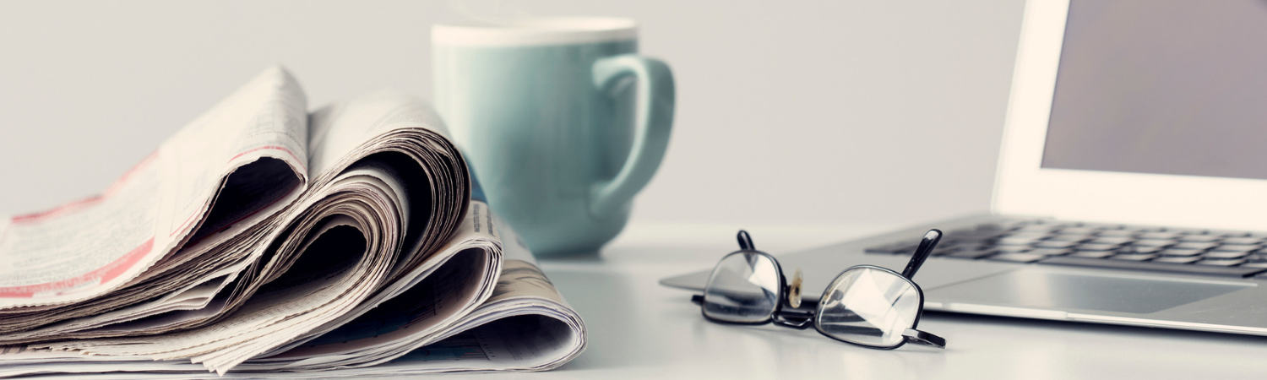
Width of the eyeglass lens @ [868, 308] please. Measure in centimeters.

about 4.2 cm

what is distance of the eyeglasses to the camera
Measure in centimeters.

about 57.0 cm

